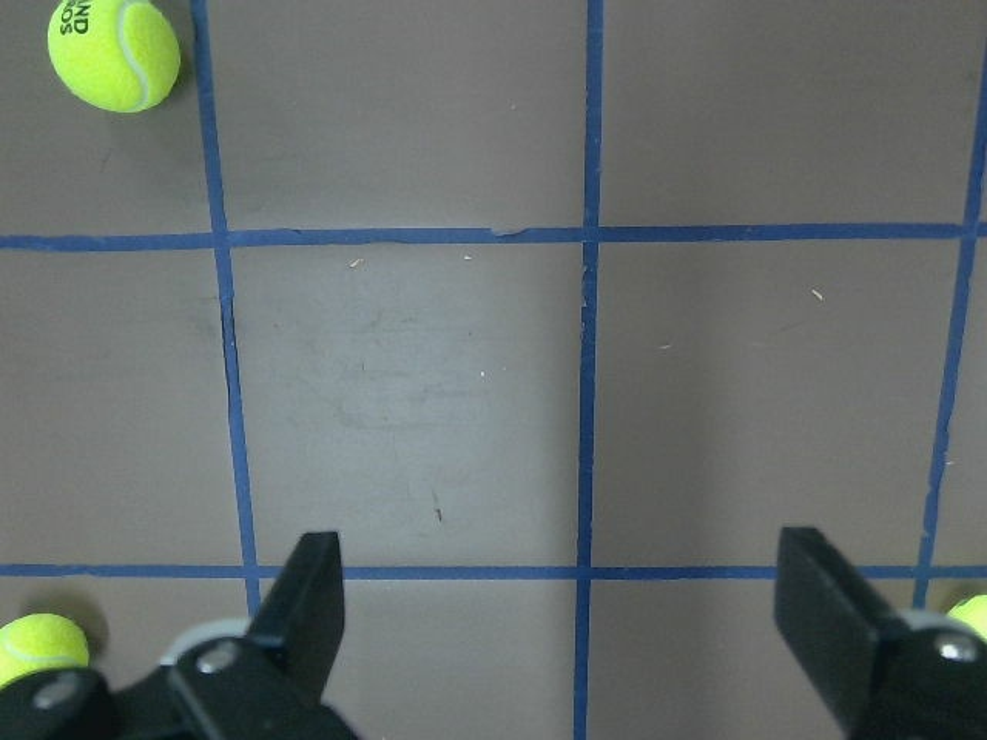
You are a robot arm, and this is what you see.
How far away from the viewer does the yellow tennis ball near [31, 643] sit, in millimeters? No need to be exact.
479
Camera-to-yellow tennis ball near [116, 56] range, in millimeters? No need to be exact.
384
